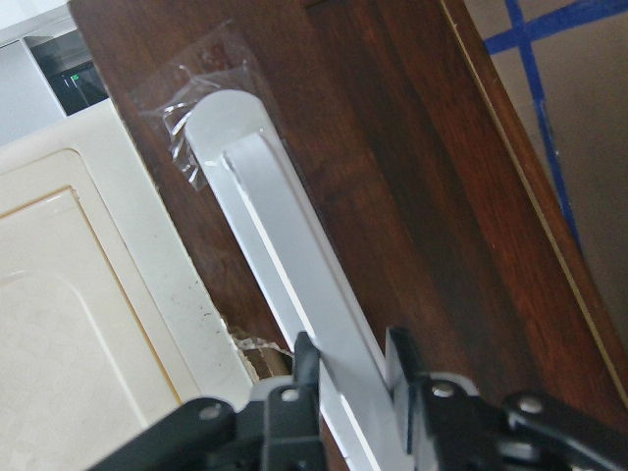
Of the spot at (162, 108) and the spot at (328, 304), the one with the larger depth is the spot at (162, 108).
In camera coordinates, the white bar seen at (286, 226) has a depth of 0.146 m.
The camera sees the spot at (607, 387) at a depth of 0.278 m.
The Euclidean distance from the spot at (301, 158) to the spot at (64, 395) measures 0.184 m.
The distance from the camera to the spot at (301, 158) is 0.258 m.
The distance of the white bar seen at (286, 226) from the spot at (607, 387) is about 0.246 m.
